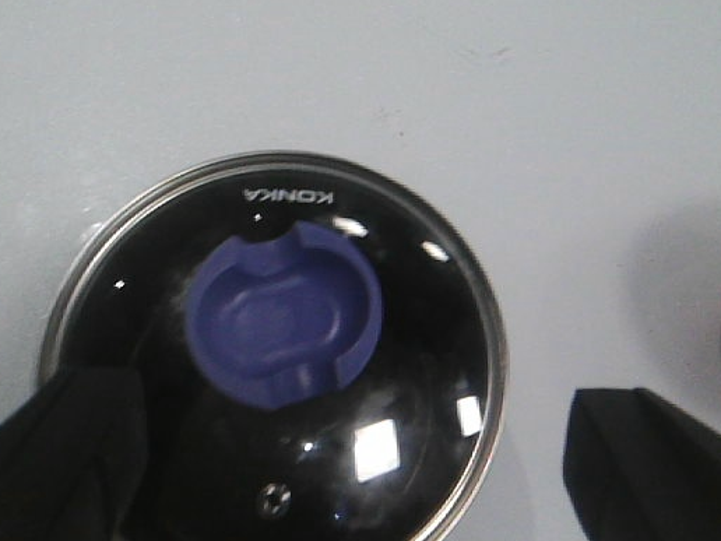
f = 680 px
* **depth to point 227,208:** 28.0 cm.
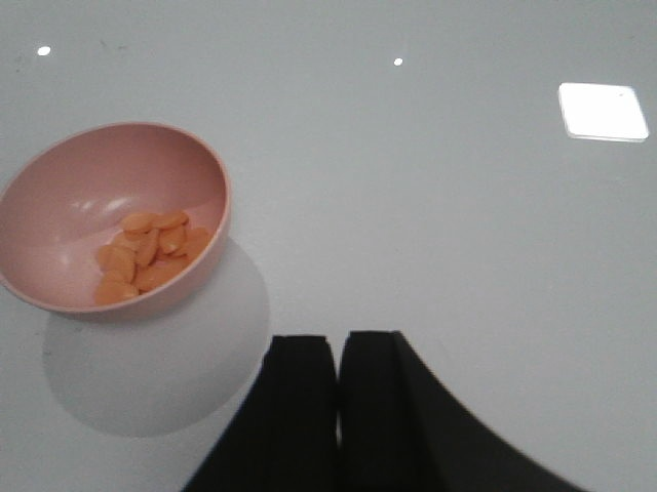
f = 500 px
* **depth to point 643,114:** 41.1 cm.
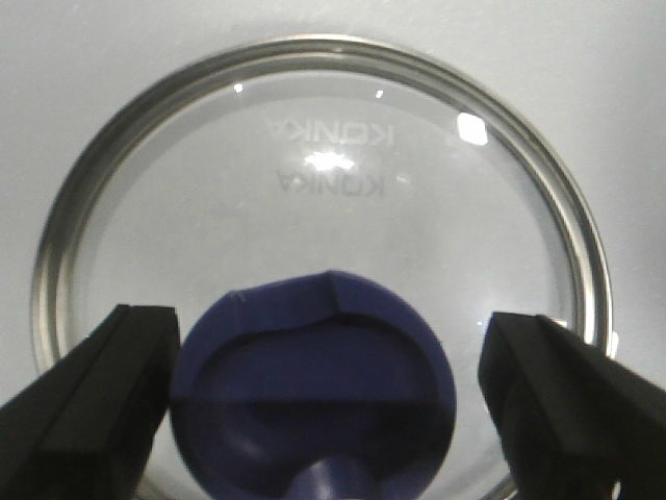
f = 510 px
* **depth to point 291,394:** 10.6 cm.
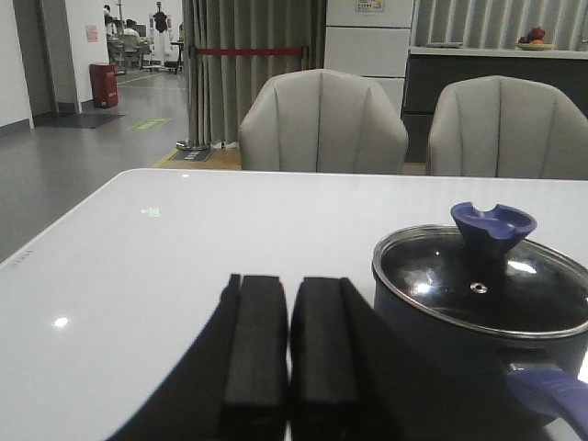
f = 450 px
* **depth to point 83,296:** 47.5 cm.
